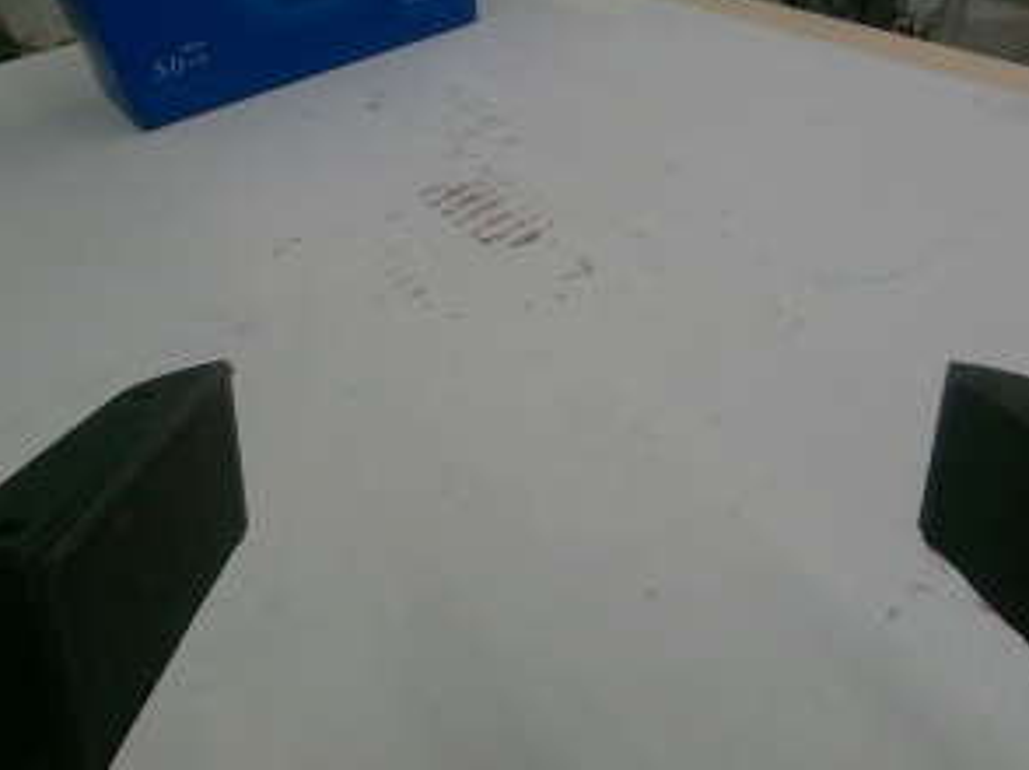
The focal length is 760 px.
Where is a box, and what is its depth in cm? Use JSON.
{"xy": [257, 12], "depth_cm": 51.9}
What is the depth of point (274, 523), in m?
0.264
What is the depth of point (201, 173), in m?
0.465
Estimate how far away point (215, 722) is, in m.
0.216
